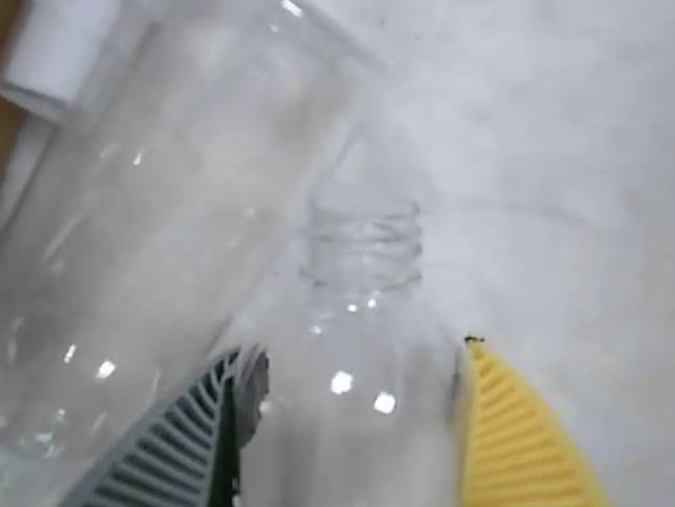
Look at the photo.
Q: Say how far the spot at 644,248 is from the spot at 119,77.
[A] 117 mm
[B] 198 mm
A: A
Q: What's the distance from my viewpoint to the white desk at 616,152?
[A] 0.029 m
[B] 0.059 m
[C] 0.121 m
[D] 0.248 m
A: C
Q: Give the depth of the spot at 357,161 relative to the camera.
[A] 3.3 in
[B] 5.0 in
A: B
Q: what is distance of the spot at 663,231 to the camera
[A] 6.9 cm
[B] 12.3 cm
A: B
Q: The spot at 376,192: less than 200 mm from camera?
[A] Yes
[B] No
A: A
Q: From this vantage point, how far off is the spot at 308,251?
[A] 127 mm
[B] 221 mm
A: A
